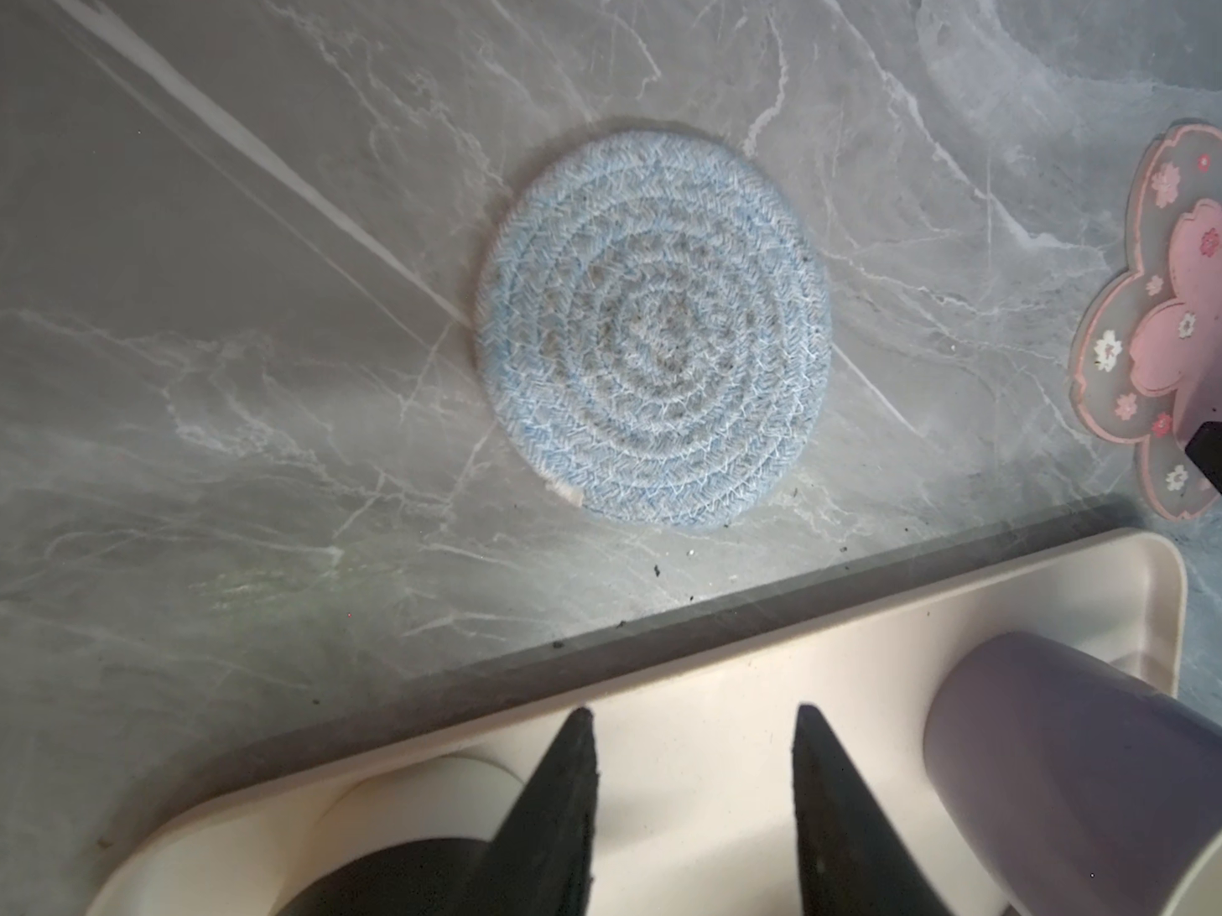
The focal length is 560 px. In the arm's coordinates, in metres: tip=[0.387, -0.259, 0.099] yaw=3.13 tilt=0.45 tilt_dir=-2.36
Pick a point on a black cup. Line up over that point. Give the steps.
Black cup: pixel (398, 891)
Where the gripper would land: (601, 555)
Offset right in the image ≈ -0.052 m
Offset up in the image ≈ -0.049 m
Image right, in the arm's axes = (cos(yaw), sin(yaw)) = (cos(3.13), sin(3.13)) = (-1.000, 0.012)
Image up, in the arm's axes = (-sin(yaw), cos(yaw)) = (-0.012, -1.000)
Move = offset right × image right + offset up × image up = -0.052 × (-1.000, 0.012) + (-0.049) × (-0.012, -1.000) = (0.053, 0.048) m
Target = tip + move = (0.387, -0.259) + (0.053, 0.048) = (0.440, -0.211) m
Length of the move = √(0.053² + 0.048²) = 0.072 m
Lined up already (within 0.02 m)? 0.072 ≥ 0.02, so no
